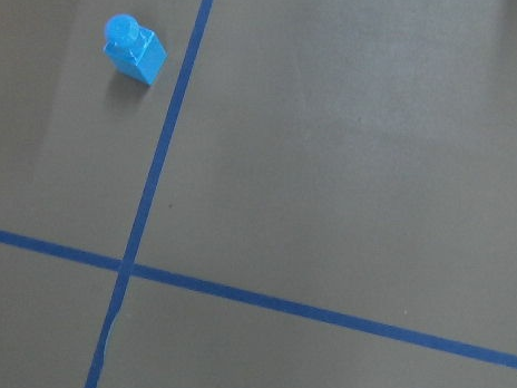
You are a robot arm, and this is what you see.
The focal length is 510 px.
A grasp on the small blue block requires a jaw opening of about 5.4 centimetres.
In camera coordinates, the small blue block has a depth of 40.3 centimetres.
